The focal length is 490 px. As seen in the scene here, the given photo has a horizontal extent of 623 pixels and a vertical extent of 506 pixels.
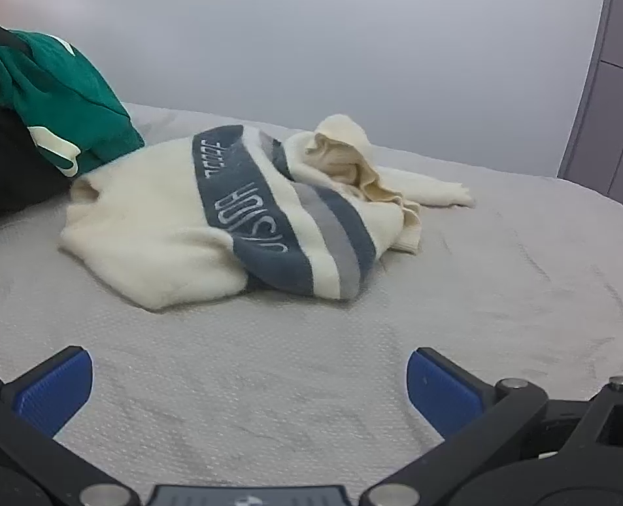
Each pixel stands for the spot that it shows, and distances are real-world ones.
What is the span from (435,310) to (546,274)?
26.2 centimetres

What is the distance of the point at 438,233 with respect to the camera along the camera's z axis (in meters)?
0.78

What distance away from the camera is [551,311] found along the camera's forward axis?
0.64 m

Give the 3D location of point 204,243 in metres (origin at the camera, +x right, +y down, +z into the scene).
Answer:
(-0.121, -0.011, 0.553)

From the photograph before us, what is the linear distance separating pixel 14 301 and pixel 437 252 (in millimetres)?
571

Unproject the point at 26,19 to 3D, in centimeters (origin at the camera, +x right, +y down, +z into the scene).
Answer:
(-118.5, -100.7, 167.4)

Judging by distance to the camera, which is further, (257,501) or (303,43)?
(303,43)

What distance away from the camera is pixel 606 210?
1.05 metres

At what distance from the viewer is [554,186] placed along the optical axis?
1.12m

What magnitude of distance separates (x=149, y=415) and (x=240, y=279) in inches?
8.12

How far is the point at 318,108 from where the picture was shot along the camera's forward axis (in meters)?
2.00

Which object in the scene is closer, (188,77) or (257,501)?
(257,501)

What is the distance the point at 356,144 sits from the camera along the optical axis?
68.9 centimetres

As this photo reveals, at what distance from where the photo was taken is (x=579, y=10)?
71.50 inches

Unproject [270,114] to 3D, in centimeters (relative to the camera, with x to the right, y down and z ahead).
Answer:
(-16.1, -57.2, 199.0)

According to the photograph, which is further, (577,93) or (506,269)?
(577,93)

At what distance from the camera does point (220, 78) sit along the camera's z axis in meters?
1.90

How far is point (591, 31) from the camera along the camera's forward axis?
186.1cm

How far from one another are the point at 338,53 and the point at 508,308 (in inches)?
60.56

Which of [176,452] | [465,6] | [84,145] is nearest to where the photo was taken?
[176,452]

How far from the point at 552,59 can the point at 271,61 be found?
127.2cm

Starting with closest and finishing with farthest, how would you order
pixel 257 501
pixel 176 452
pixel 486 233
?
pixel 257 501
pixel 176 452
pixel 486 233

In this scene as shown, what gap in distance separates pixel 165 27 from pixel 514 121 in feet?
5.15
